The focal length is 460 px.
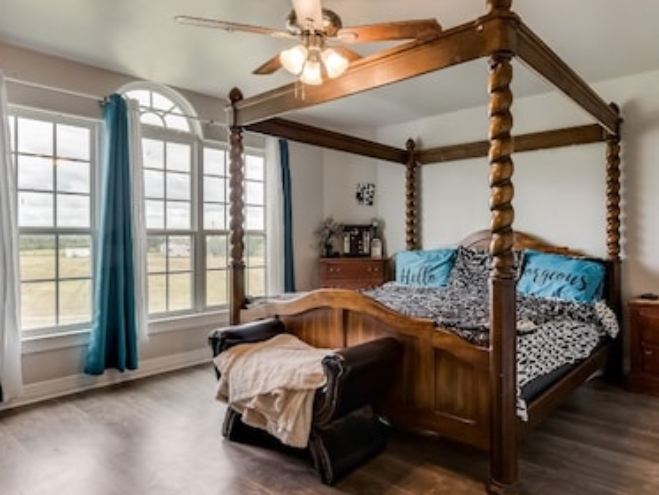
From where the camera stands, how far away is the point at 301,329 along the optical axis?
3.10m

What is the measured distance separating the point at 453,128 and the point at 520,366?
322cm

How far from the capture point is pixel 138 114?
3.96 m

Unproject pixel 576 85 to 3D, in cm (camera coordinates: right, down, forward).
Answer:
(156, -102, 269)

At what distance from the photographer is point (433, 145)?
5032mm

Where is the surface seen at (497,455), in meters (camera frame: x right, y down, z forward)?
(0.77, 0.94, 2.03)

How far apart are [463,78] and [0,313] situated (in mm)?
3904

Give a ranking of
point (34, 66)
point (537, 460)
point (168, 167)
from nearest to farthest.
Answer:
point (537, 460)
point (34, 66)
point (168, 167)

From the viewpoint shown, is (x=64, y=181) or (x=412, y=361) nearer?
(x=412, y=361)

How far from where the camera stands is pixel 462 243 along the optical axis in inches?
185

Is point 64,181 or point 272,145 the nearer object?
point 64,181

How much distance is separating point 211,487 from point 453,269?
286 cm

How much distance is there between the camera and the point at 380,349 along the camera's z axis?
241 cm

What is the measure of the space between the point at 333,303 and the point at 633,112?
302 cm

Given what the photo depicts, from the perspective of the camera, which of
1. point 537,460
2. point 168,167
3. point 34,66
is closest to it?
point 537,460

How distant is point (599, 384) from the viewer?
3464mm

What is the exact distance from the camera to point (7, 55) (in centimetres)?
347

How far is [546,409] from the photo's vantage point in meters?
2.37

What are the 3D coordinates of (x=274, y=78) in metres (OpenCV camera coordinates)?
(-0.45, -1.46, 3.96)

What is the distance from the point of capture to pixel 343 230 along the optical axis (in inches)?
221

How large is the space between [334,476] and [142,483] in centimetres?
93

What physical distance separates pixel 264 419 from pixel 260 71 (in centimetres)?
198

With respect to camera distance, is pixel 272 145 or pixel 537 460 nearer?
pixel 537 460
